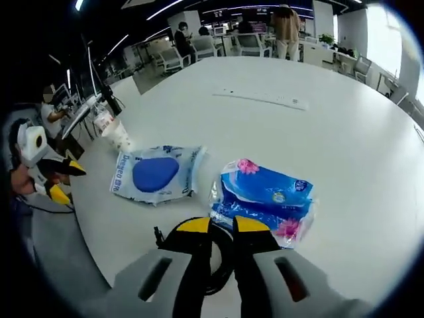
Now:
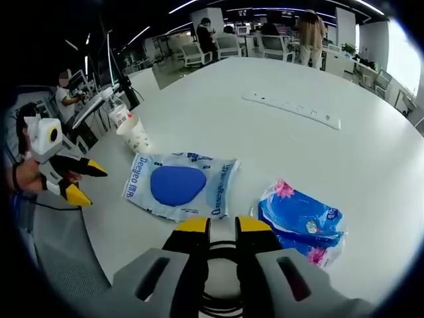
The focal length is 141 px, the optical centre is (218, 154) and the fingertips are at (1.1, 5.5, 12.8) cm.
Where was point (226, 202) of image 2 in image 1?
[192, 180]
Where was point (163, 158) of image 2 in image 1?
[143, 153]
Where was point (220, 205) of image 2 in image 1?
[188, 184]
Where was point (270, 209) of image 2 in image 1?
[234, 183]
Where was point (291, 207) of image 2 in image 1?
[256, 181]
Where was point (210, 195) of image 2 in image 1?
[181, 178]
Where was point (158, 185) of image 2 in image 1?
[138, 177]
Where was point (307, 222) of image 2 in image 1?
[273, 193]
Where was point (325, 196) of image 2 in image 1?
[293, 170]
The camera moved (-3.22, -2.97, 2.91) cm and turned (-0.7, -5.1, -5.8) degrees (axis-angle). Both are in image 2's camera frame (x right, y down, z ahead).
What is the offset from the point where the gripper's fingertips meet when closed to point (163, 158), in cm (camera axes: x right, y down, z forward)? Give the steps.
Same point in image 1: (143, 153)
Lens distortion: too large to triangulate
Estimated depth ≈ 26.5 cm
Right of the camera ≈ -10.9 cm
Down from the camera ≈ 0.8 cm
From the fingertips = (right, down, depth) − fingertips = (-10.9, 0.8, 26.5) − (1.1, 5.5, 12.8) = (-12.0, -4.7, 13.7) cm
Would closing now pinch that exact spot? no
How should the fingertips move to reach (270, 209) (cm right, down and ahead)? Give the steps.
Same point in image 1: (234, 183)
Lens distortion: too large to triangulate
Estimated depth ≈ 16.3 cm
Right of the camera ≈ 6.7 cm
Down from the camera ≈ 7.0 cm
From the fingertips = (right, down, depth) − fingertips = (6.7, 7.0, 16.3) − (1.1, 5.5, 12.8) = (5.6, 1.5, 3.5) cm
Would closing now pinch that exact spot? no
